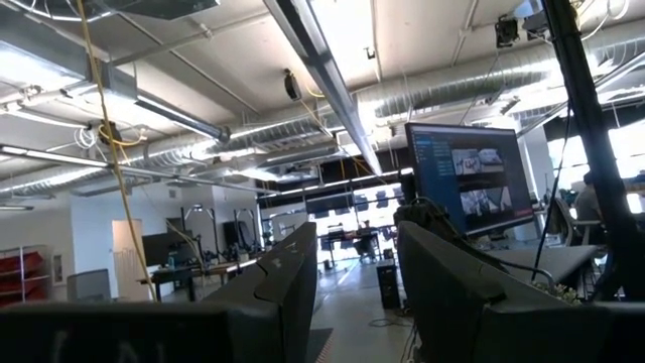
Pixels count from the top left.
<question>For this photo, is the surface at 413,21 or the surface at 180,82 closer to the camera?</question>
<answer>The surface at 413,21, by the look of it.</answer>
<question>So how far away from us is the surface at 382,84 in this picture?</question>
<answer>Somewhere near 3.8m.</answer>
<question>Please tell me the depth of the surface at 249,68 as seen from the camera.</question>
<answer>Approximately 3.4m.</answer>
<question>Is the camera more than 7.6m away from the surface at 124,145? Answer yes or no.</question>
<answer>no</answer>
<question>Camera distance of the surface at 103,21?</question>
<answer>Looks like 2.6m.</answer>
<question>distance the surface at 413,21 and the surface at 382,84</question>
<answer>roughly 0.9m</answer>
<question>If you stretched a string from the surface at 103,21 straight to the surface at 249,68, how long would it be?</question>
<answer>Somewhere around 1.3m.</answer>
